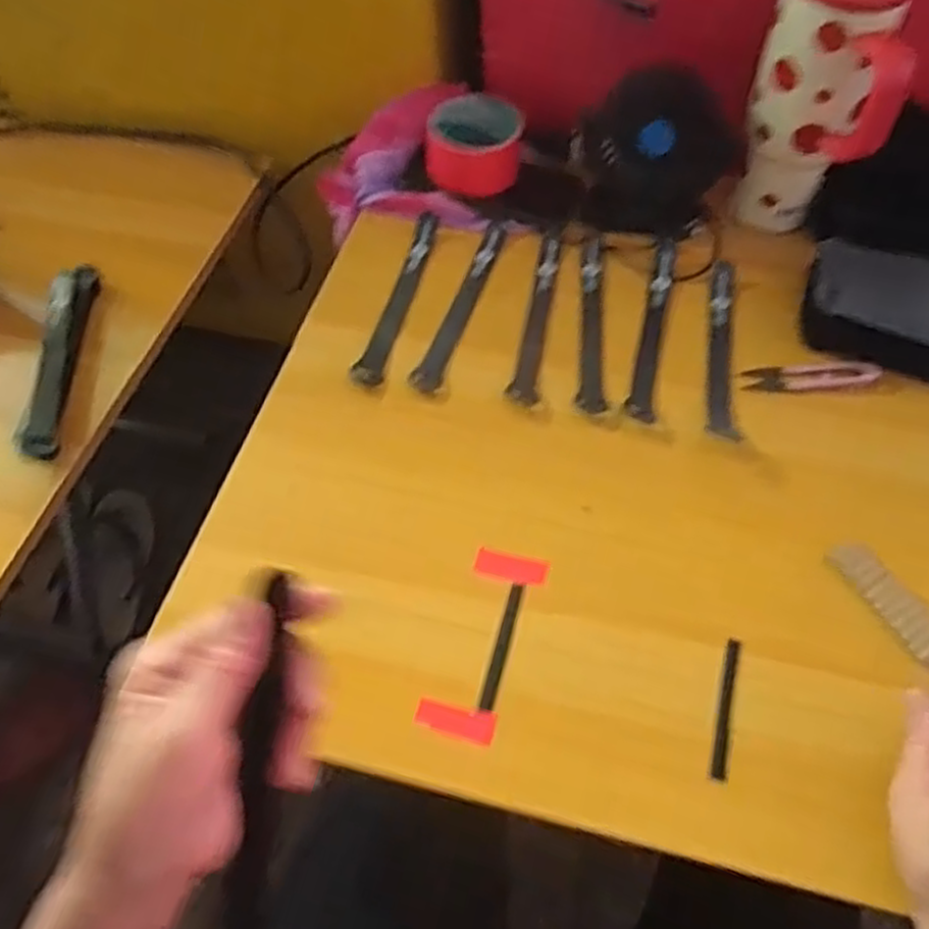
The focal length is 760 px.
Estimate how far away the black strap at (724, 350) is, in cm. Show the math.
Opposite edges: (716, 259), (723, 439)
Real span ≈ 14.6 cm
Span in pixels = sqrt((723 - 716)^2 + (439 - 259)^2) = 180 px
Distance from the camera = focal length * real span / span in pixels = 760 * 14.6 / 180 = 61.6 cm
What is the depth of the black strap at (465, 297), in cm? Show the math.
Opposite edges: (508, 225), (419, 394)
Real span ≈ 16.2 cm
Span in pixels = sqrt((508 - 419)^2 + (394 - 225)^2) = 191 px
Distance from the camera = focal length * real span / span in pixels = 760 * 16.2 / 191 = 64.5 cm
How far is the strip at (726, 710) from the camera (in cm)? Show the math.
Opposite edges: (733, 638), (717, 782)
Real span ≈ 8.7 cm
Span in pixels = sqrt((733 - 717)^2 + (782 - 638)^2) = 145 px
Distance from the camera = focal length * real span / span in pixels = 760 * 8.7 / 145 = 45.6 cm
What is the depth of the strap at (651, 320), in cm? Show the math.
Opposite edges: (663, 238), (638, 423)
Real span ≈ 15.3 cm
Span in pixels = sqrt((663 - 638)^2 + (423 - 238)^2) = 187 px
Distance from the camera = focal length * real span / span in pixels = 760 * 15.3 / 187 = 62.2 cm
